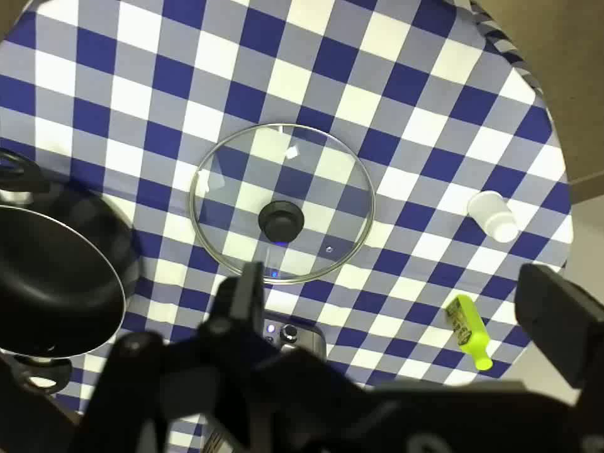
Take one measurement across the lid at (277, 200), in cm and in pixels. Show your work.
Physical size ≈ 24.6 cm
Endpoints: (195, 174), (369, 230)
Apparent size = sqrt((369 - 195)^2 + (230 - 174)^2) = 183 px
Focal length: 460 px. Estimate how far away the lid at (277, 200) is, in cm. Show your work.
Depth = focal length * physical size / apparent size = 460 * 24.6 / 183 = 61.8 cm
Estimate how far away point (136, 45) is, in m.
0.513
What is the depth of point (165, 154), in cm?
58.5
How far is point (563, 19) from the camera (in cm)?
113.4
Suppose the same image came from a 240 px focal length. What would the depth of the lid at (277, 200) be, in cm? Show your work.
Depth = focal length * physical size / apparent size = 240 * 24.6 / 183 = 32.3 cm
